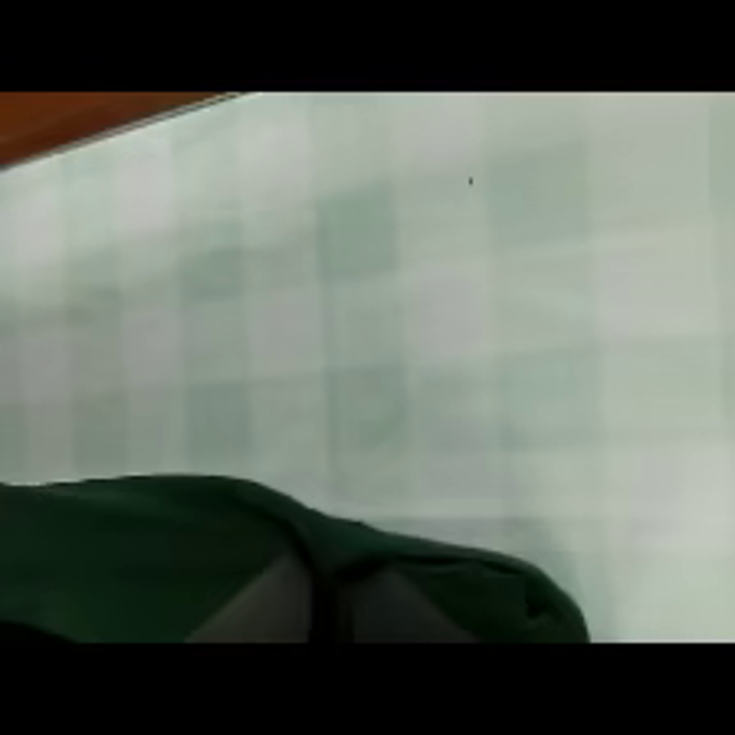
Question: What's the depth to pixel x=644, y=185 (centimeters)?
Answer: The depth is 27.7 cm.

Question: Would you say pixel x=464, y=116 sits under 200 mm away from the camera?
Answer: no

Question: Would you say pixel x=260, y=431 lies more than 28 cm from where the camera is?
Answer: yes

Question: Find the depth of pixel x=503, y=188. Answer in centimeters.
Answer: Close to 30.3 cm.

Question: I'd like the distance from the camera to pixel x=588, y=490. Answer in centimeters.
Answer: Approximately 28.6 cm.

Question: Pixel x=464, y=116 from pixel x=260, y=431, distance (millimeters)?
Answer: They're about 165 mm apart.

